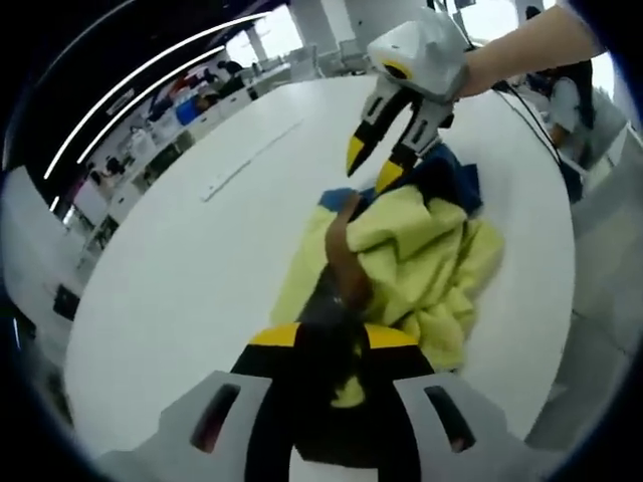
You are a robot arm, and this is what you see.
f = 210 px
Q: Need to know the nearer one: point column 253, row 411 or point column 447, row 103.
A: Point column 253, row 411.
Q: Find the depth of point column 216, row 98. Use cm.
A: 174.6 cm.
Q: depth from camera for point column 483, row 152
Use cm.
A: 24.4 cm.
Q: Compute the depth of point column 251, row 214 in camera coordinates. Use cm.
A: 29.5 cm.
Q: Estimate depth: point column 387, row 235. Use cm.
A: 13.4 cm.
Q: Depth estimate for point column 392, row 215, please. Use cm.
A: 13.6 cm.
